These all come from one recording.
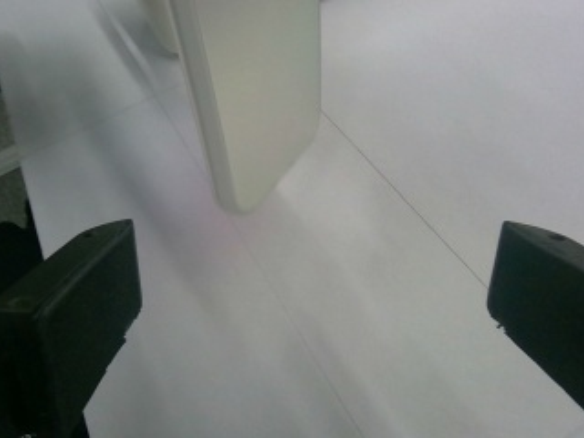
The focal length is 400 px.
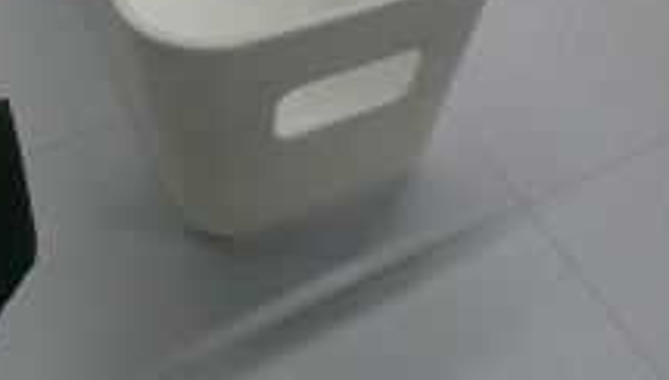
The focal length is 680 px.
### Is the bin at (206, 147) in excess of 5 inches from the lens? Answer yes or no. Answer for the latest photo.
yes

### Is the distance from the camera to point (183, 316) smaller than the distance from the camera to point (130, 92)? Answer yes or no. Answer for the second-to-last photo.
yes

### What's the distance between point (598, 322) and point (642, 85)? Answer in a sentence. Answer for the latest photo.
Point (598, 322) and point (642, 85) sit about 4.2 inches from each other.

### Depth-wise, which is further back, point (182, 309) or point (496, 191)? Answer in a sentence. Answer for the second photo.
Ranking point (182, 309) and point (496, 191) by depth, the farther comes out as point (496, 191).

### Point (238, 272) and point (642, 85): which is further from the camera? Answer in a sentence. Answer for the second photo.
When point (238, 272) and point (642, 85) are compared by camera distance, the farther is point (642, 85).

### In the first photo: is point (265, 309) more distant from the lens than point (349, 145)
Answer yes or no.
no

